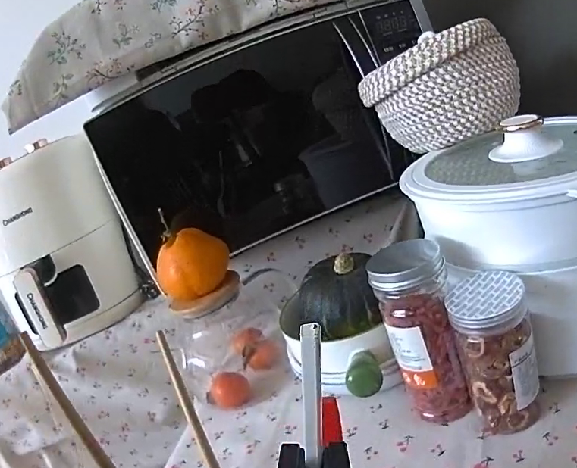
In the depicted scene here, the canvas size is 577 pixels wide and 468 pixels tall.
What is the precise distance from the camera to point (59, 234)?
24.14 inches

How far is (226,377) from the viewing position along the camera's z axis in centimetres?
49.5

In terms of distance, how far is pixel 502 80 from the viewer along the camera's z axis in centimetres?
40.5

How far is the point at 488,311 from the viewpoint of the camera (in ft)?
0.935

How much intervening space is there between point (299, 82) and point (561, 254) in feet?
1.271

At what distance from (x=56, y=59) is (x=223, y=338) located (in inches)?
15.14

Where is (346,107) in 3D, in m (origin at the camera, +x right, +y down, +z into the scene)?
(0.071, -0.165, 0.589)

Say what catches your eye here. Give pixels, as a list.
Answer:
- white spoon handle (310, 388)

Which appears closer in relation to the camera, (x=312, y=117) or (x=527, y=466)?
(x=527, y=466)

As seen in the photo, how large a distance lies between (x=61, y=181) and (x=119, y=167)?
0.132 metres

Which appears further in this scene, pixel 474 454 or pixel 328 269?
pixel 328 269

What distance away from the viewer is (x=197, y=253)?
47.0 centimetres

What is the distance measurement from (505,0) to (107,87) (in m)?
0.571

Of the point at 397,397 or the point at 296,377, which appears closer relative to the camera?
the point at 397,397

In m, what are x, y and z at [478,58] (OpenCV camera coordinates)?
(0.173, -0.176, 0.400)

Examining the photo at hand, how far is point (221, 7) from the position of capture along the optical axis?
51.1 centimetres

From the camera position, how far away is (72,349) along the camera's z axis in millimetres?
635

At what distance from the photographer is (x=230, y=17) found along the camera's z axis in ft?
1.705
